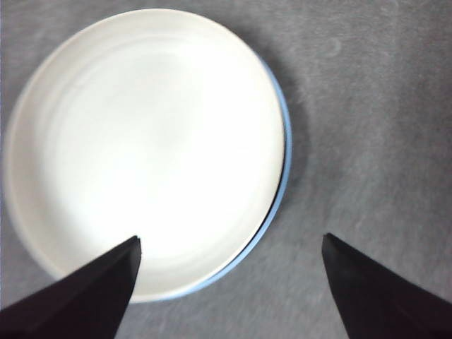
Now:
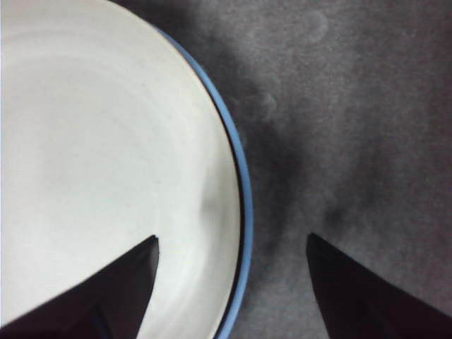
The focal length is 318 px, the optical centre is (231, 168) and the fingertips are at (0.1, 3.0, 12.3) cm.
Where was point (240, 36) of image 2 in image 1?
[285, 50]
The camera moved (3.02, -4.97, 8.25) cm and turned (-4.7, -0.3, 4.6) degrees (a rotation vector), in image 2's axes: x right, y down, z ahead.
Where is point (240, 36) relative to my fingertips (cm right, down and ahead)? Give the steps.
Match in image 1: (285, 50)
Lens distortion: small
Without the rotation = (285, 50) rotated by (4.7, 0.3, -4.6) degrees = (278, 15)
Disparity in x = 278 − 240 = 38 px
Pixels from centre = 278 − 231 = 47 px
Depth = (focal length × move right − pixels from centre × move ahead) ÷ disparity = (318 × 3.02 − 47 × 8.25) ÷ 38 = (960.36 − 387.75) ÷ 38 = 572.61 ÷ 38 = 15.1 cm
Right of the camera = (x − centre x) × depth ÷ focal length = (240 − 231) × 15.1 ÷ 318 = 0.4 cm
Down from the camera = (y − centre y) × depth ÷ focal length = (36 − 168) × 15.1 ÷ 318 = -6.3 cm
From the fingertips = (right, down, depth) − fingertips = (0.4, -6.3, 15.1) − (0.1, 3.0, 12.3) = (0.3, -9.3, 2.8) cm
Between the fingers? no
